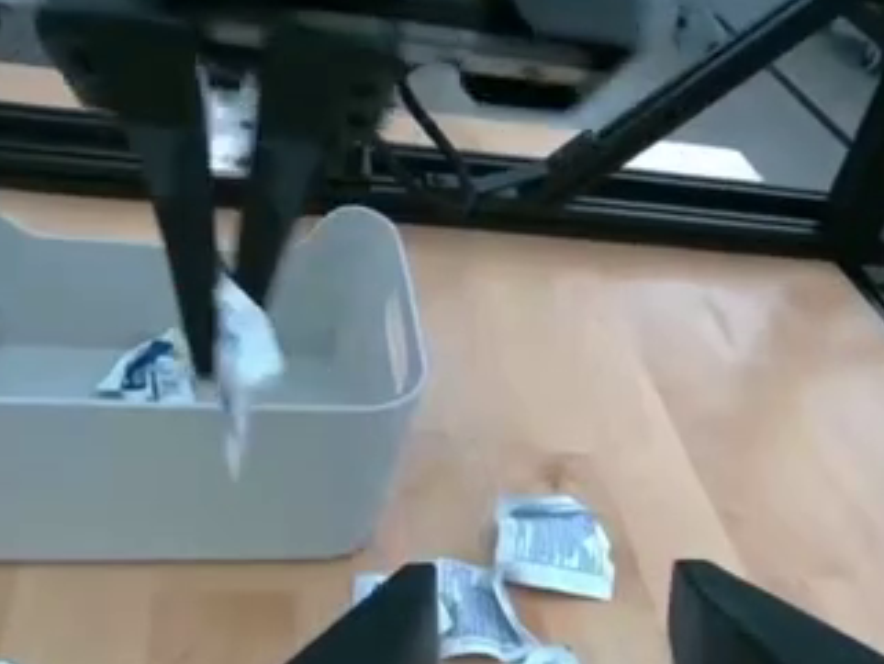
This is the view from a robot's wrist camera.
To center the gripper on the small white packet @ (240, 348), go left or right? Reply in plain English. Left for the small white packet @ (240, 348).
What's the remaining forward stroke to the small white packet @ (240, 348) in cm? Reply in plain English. Roughly 9.8 centimetres.
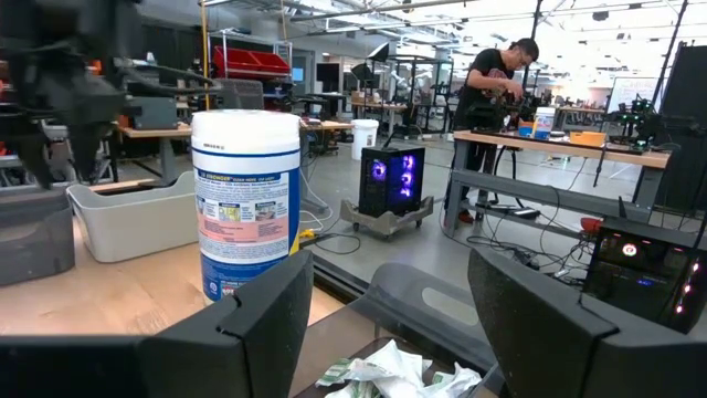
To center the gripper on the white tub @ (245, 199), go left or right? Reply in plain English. Left for the white tub.
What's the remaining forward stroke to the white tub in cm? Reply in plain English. Roughly 22.9 centimetres.
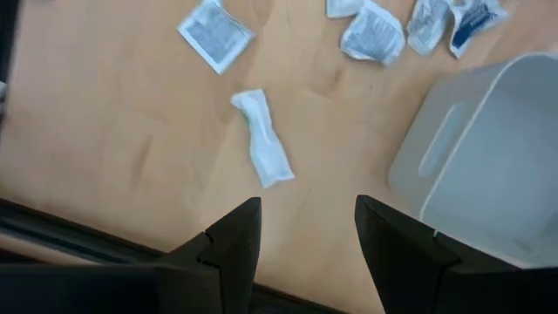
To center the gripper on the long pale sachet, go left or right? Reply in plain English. Left for the long pale sachet.
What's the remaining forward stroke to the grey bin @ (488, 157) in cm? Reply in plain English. Roughly 15.6 centimetres.
